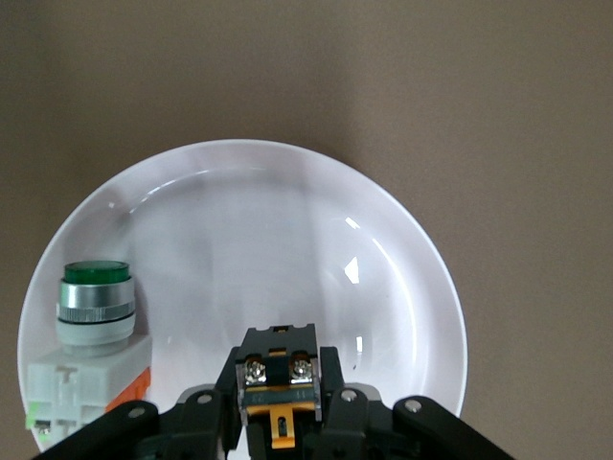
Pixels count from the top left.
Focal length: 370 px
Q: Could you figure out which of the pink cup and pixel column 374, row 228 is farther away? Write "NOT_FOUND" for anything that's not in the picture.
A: NOT_FOUND
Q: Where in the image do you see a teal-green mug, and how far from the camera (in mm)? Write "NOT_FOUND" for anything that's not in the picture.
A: NOT_FOUND
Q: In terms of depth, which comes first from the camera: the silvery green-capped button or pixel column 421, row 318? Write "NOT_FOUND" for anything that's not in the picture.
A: the silvery green-capped button
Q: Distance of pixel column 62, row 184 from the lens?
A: The camera is 164 millimeters from pixel column 62, row 184.
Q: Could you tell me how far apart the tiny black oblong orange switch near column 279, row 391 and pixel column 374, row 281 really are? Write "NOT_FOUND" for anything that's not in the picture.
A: Roughly 63 millimeters.
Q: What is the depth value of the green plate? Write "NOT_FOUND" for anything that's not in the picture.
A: NOT_FOUND
